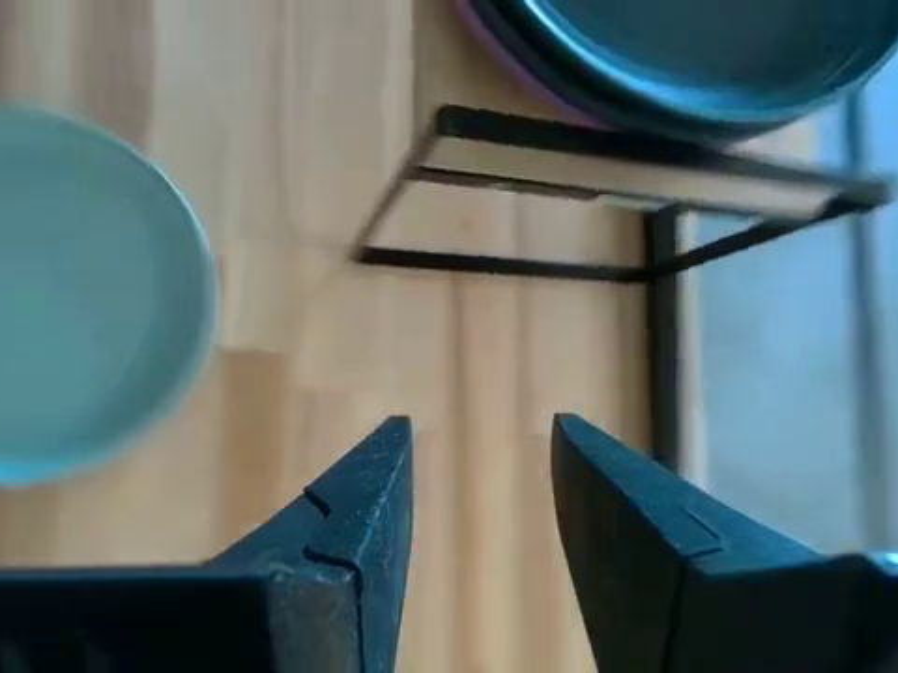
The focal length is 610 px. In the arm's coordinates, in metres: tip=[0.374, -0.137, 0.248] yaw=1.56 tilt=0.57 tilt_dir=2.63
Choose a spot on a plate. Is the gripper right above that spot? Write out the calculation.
Plate: pixel (17, 268)
Going straight down, the gripper lands at: (316, 427)
Offset right in the picture ~ -0.157 m
Offset up in the picture ~ 0.081 m
Picture right, in the arm's axes = (cos(yaw), sin(yaw)) = (cos(1.56), sin(1.56)) = (0.011, 1.000)
Picture up, in the arm's axes = (-sin(yaw), cos(yaw)) = (-1.000, 0.011)
Move = offset right * picture right + offset up * picture up = -0.157 * (0.011, 1.000) + 0.081 * (-1.000, 0.011) = (-0.083, -0.156) m
Goal = tip + move = (0.374, -0.137) + (-0.083, -0.156) = (0.291, -0.293) m
Distance to move = sqrt((-0.083)**2 + (-0.156)**2) = 0.177 m
Lined up (within 0.02 m)? 0.177 >= 0.02, so no
